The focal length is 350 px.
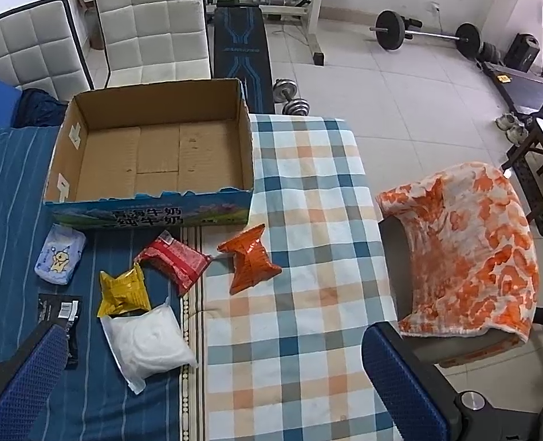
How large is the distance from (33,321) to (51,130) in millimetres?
434

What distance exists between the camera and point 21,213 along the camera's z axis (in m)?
0.56

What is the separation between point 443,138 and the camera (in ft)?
5.92

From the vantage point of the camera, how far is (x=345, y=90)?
186.2 cm

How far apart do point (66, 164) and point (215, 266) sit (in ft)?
1.07

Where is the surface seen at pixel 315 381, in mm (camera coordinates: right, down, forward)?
(73, 241, 495)

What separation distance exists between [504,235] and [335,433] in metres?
0.45

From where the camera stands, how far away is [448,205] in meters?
0.70

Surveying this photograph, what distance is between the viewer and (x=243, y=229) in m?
0.60

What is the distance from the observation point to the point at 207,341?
1.659 feet

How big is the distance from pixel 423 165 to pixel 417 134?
0.22 meters

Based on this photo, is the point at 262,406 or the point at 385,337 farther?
the point at 262,406

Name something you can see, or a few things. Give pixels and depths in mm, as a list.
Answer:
- empty cardboard box [154,157]: 645 mm
- orange blanket [469,252]: 634 mm
- checked cloth [303,292]: 561 mm
- white pouch [152,342]: 446 mm

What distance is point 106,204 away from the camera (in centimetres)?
48.8

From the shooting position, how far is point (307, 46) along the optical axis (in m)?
2.04

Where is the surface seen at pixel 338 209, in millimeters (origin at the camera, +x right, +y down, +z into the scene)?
(123, -19, 636)

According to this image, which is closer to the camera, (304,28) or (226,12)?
(226,12)

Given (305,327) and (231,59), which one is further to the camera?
(231,59)
